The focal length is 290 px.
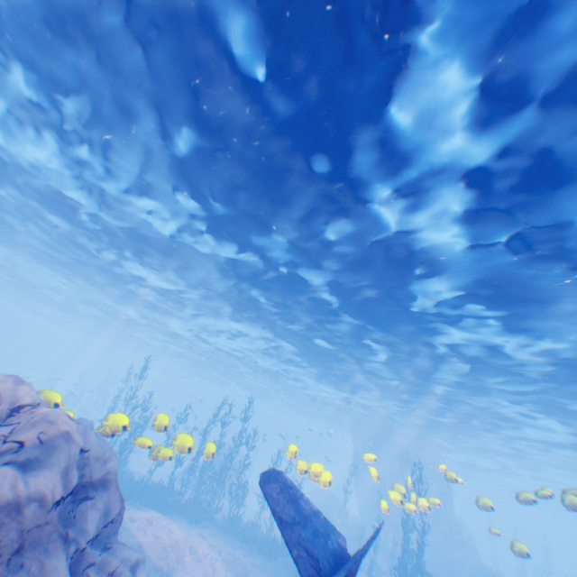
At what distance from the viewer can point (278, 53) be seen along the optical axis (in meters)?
7.02

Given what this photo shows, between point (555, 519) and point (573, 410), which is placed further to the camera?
point (555, 519)

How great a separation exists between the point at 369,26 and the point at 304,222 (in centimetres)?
622

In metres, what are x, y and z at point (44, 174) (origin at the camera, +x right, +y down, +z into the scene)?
(-12.26, -5.74, 14.51)

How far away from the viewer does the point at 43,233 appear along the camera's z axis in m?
20.7

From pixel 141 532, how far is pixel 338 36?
1769cm

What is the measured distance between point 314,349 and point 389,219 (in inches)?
578

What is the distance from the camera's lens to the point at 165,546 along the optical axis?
11.8 metres

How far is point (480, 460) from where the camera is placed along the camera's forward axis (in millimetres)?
36531

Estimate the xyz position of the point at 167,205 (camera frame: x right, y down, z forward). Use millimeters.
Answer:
(-5632, -3873, 13398)

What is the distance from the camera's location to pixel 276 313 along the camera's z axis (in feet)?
63.8

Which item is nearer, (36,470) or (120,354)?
(36,470)

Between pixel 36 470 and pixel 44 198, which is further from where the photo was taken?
pixel 44 198

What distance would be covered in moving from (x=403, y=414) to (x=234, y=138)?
3075 centimetres

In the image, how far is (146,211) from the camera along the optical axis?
47.1ft

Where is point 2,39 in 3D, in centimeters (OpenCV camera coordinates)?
(-898, -782, 905)

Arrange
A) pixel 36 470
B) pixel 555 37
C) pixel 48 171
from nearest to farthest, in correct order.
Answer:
pixel 36 470, pixel 555 37, pixel 48 171

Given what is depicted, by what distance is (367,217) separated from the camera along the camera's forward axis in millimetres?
10305

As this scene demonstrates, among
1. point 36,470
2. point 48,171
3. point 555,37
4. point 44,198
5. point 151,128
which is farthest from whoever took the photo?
point 44,198

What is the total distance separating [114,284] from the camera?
25047 millimetres

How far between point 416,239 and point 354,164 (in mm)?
3664

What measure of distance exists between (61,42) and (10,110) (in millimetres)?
5337

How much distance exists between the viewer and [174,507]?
18.0 m
